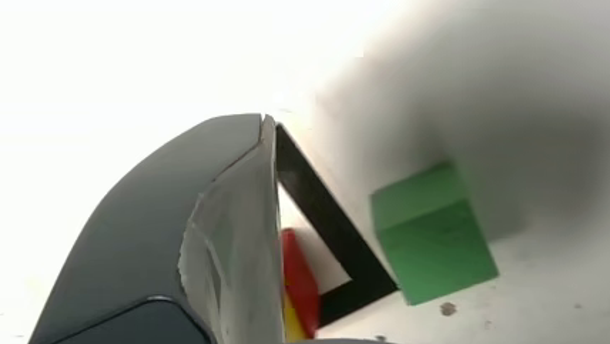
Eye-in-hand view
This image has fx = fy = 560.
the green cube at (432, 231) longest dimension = 2.1 inches
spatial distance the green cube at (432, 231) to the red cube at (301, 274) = 2.9 inches
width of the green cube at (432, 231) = 1.5 inches
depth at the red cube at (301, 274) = 10.7 inches
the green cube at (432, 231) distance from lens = 8.8 inches
